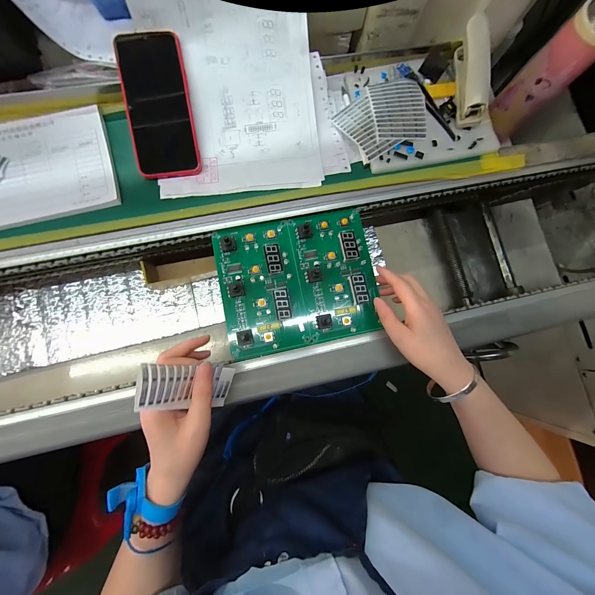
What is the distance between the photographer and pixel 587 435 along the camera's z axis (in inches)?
23.11

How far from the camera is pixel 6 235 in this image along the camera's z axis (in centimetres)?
31.6

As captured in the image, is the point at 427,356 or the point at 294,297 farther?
the point at 294,297

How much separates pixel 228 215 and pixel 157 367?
204mm

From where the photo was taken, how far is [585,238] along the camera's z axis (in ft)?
1.64

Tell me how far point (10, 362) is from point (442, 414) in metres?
0.65

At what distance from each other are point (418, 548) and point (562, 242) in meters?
0.64

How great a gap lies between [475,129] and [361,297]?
0.944 feet

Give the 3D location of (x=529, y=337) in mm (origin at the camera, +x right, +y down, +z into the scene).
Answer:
(583, 101, 658)

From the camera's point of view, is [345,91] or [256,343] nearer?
[256,343]

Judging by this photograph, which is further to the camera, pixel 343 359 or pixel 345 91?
pixel 345 91

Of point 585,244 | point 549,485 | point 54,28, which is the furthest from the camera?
point 585,244

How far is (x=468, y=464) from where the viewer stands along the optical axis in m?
0.34

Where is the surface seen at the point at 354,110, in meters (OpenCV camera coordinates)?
(0.078, -0.256, 0.359)

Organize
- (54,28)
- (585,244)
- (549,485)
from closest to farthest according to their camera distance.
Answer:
1. (549,485)
2. (54,28)
3. (585,244)

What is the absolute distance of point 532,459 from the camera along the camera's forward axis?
28.5 cm

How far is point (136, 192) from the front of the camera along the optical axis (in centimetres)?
33.7

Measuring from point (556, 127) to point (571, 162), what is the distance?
181mm

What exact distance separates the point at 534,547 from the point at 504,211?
19.72 inches

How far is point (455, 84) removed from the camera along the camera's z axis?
14.54 inches

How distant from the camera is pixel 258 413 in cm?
43.7

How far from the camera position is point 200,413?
233 millimetres

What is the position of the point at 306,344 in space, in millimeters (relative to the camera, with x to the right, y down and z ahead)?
(12, 59, 332)
